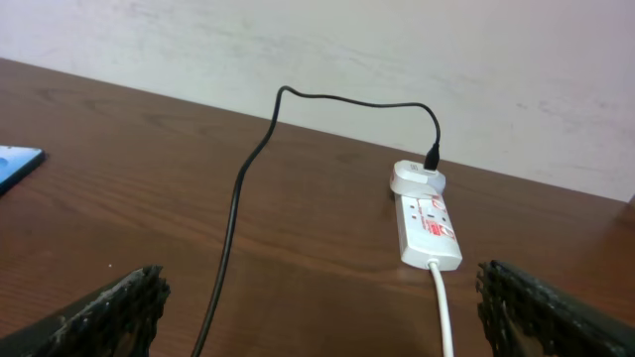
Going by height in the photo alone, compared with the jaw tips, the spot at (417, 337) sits lower.
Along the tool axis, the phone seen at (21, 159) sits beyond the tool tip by 268 mm.
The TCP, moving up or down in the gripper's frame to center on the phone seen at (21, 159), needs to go 63 mm down.
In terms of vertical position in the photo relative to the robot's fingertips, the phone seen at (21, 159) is further up.
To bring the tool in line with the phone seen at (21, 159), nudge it left.
